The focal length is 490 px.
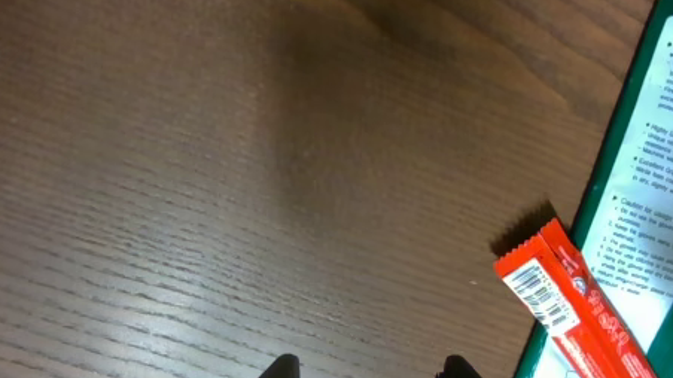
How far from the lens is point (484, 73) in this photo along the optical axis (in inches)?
7.63

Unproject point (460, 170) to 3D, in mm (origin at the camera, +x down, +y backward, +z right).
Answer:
(-8, -197, 51)

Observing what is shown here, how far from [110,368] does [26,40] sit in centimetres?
12.3

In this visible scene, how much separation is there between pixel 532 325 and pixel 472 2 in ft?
0.457

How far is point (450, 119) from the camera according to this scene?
0.636ft

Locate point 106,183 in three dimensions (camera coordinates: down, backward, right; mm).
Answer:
(-2, -183, -84)

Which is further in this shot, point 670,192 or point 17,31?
point 670,192

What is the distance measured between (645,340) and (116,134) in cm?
23.4

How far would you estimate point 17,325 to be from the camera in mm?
184

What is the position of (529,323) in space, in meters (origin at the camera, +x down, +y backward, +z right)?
(0.060, -0.207, 0.086)

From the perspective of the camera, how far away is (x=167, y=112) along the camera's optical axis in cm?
18.2

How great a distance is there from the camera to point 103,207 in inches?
7.22

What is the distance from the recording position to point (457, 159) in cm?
19.6

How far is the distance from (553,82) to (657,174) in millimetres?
59

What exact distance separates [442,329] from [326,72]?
117mm

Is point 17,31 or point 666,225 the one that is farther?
point 666,225

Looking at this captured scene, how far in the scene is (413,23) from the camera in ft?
0.619

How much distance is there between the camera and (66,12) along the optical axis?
17.5cm

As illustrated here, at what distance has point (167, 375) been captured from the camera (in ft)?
0.631

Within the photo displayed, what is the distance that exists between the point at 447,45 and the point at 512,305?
0.114 meters
